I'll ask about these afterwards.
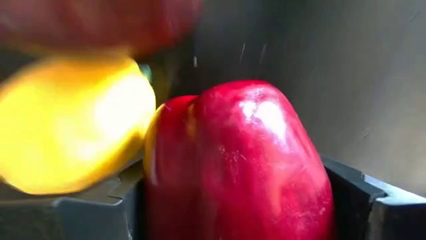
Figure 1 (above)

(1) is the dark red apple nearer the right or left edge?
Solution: Left.
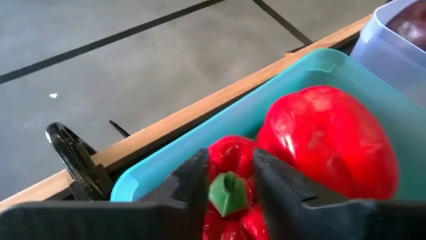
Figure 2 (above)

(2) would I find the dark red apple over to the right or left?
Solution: Right.
